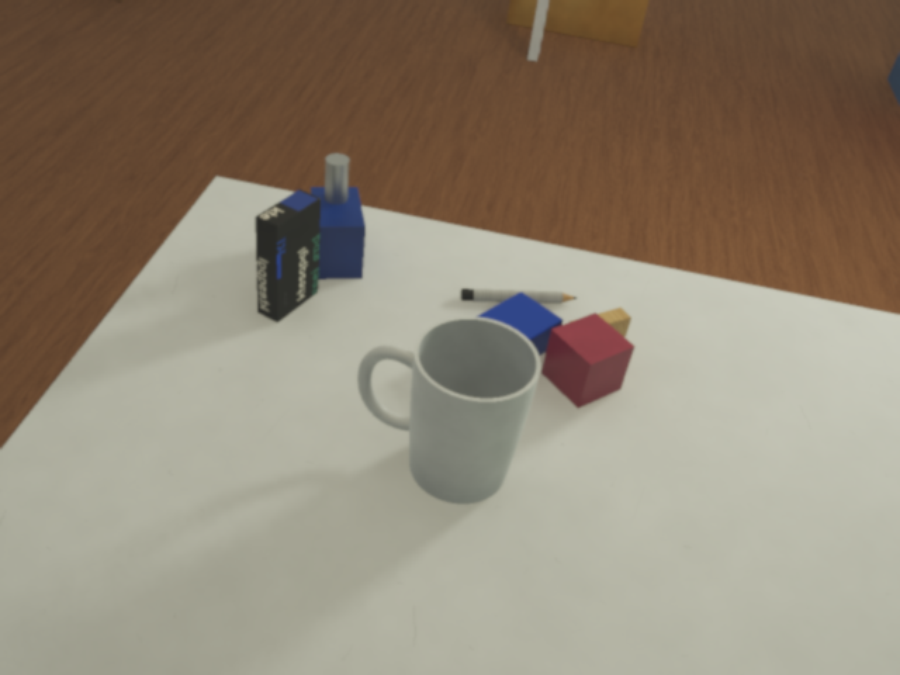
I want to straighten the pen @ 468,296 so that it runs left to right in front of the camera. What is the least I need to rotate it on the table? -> ~6 degrees.
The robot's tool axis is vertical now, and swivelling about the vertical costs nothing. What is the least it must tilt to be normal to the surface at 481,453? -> ~87 degrees.
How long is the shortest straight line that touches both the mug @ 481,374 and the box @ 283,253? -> ~13 cm.
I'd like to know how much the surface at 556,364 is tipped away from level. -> ~90 degrees.
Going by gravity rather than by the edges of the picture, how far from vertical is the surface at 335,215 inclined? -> ~90 degrees.
